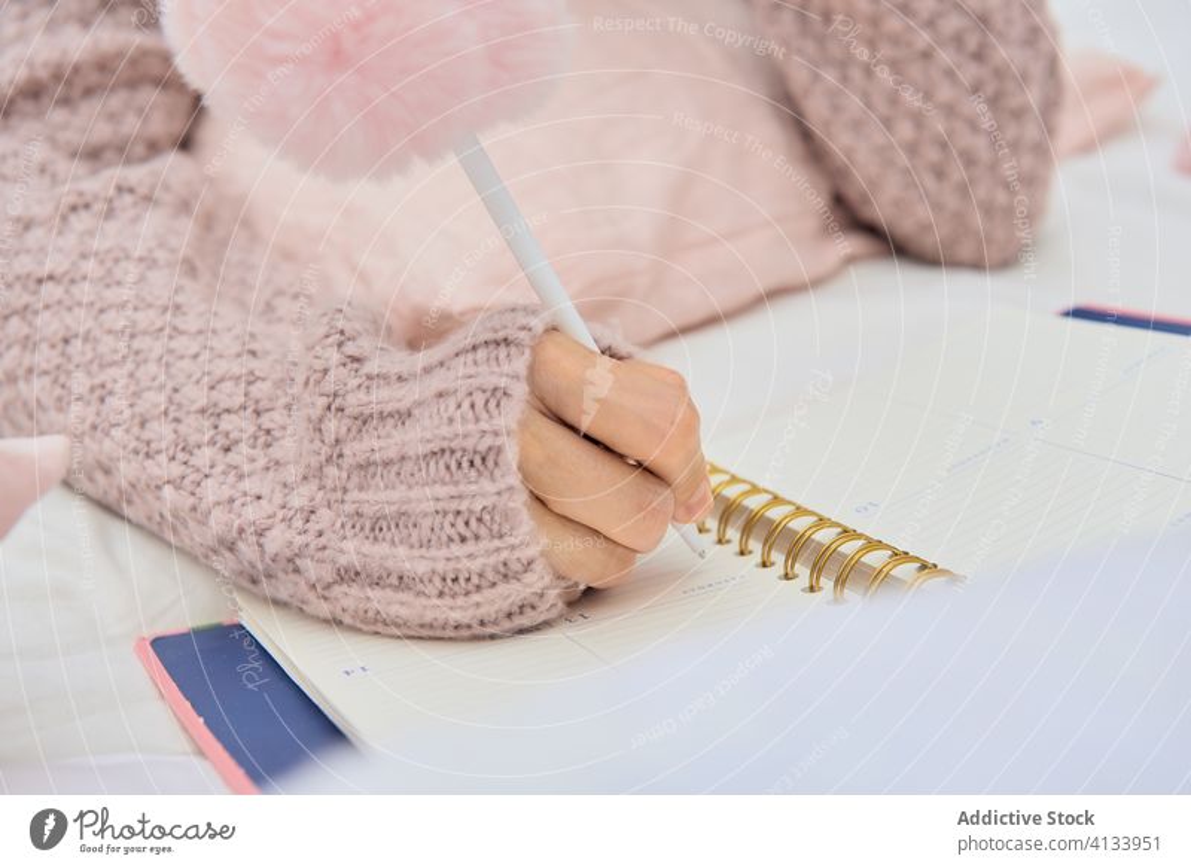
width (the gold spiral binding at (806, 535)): 2.2 cm.
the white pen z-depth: 52.8 cm.
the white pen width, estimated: 0.8 cm.
